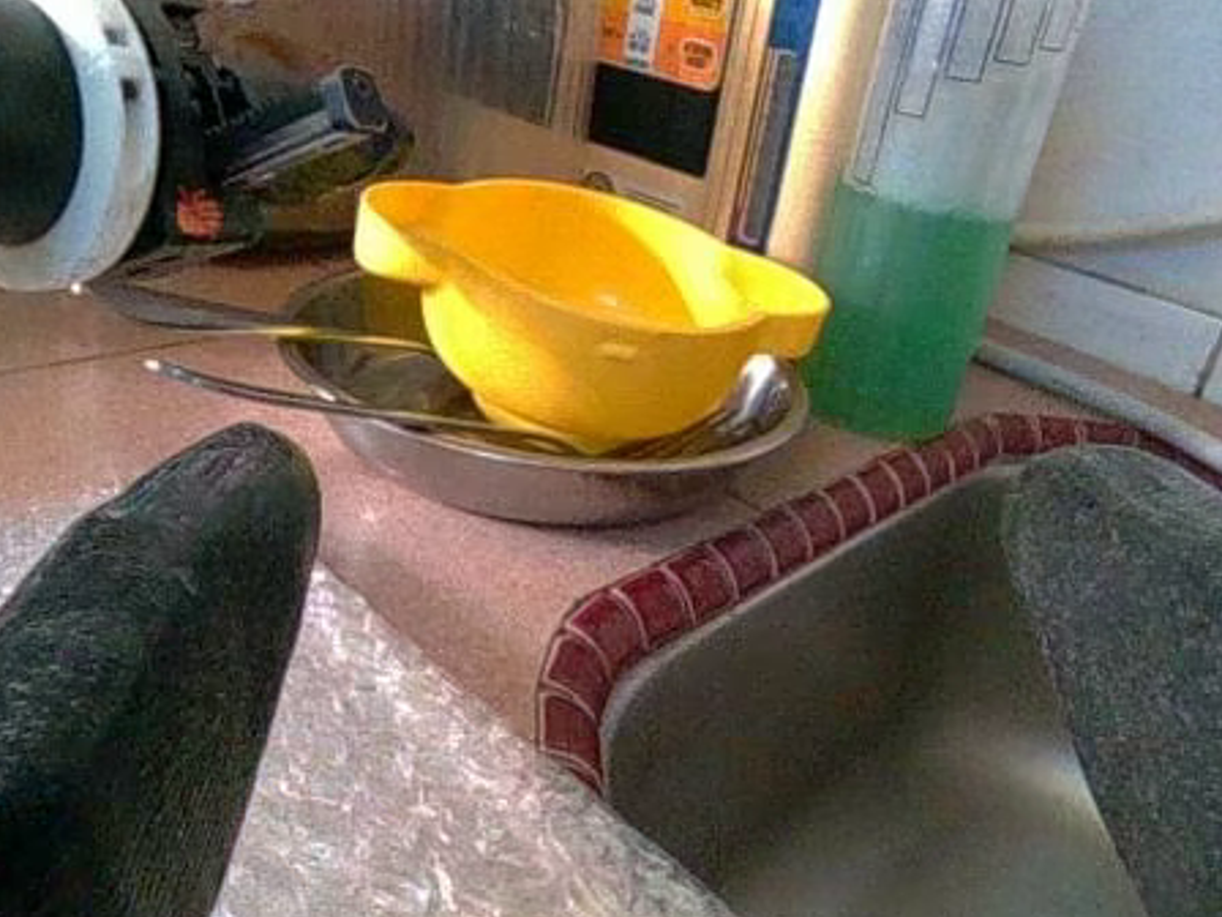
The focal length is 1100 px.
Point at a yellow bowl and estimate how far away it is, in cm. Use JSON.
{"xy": [593, 320], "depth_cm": 28.9}
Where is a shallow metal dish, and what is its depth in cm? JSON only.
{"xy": [478, 478], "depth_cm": 29.1}
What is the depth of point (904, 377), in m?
0.386
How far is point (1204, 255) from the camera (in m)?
0.476
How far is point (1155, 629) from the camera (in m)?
0.079
